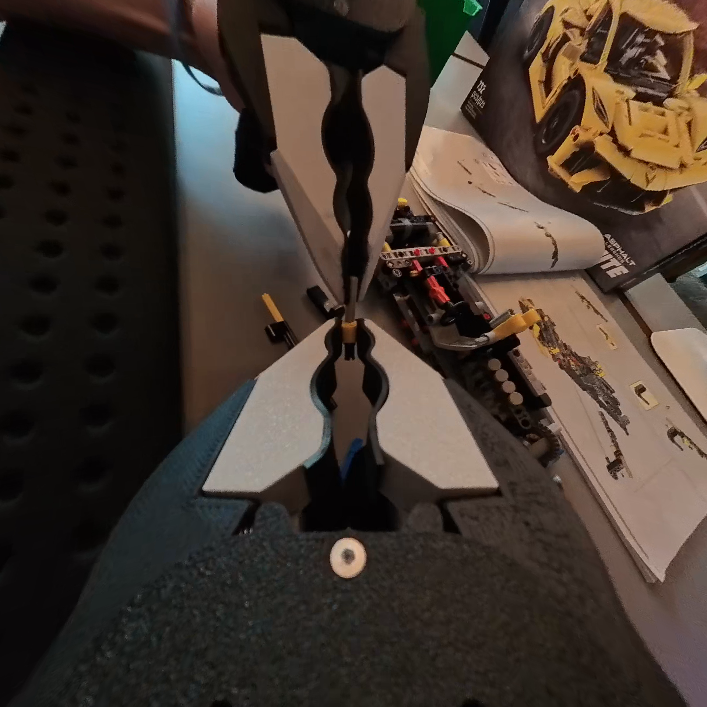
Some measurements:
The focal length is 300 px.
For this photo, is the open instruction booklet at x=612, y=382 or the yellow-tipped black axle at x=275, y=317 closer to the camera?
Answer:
Looks like the yellow-tipped black axle.
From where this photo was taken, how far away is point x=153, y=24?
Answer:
The depth is 19.6 cm.
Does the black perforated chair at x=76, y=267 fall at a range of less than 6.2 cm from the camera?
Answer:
No.
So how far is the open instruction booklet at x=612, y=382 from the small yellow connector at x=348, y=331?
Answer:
Close to 29.9 cm.
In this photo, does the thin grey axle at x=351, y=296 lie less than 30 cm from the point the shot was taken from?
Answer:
Yes.
